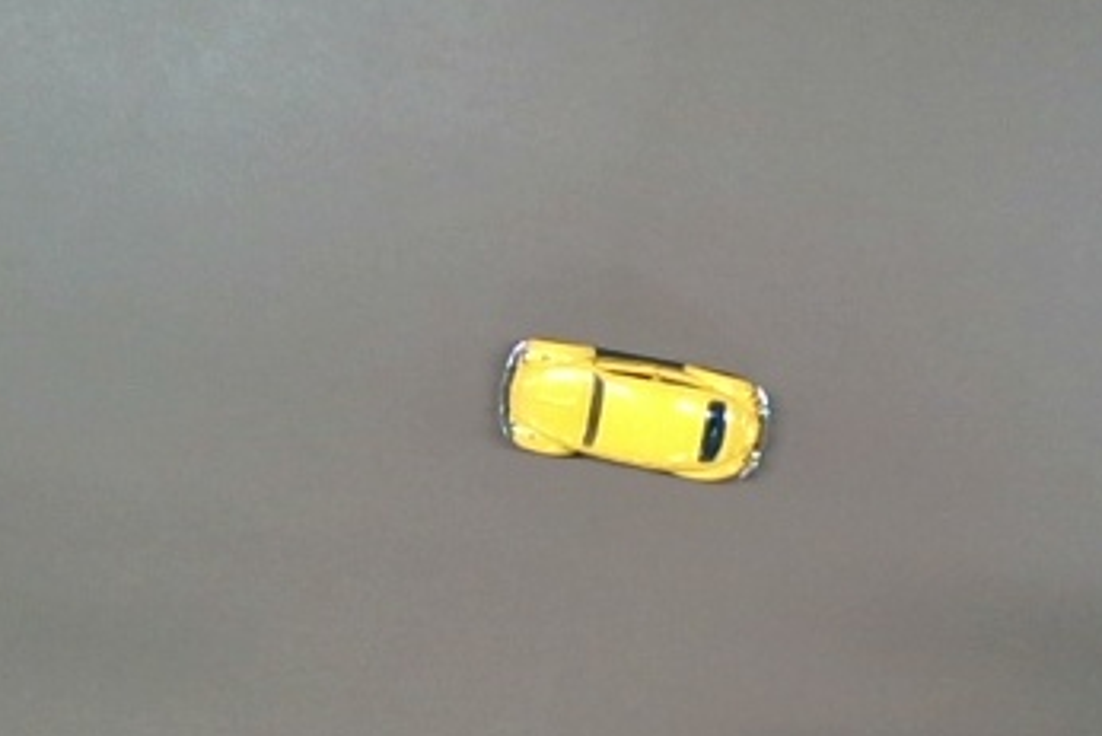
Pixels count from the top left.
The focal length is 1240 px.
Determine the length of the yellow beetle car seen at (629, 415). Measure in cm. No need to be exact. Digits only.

11

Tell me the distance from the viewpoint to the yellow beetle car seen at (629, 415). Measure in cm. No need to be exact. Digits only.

50

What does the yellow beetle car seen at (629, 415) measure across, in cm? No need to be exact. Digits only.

4

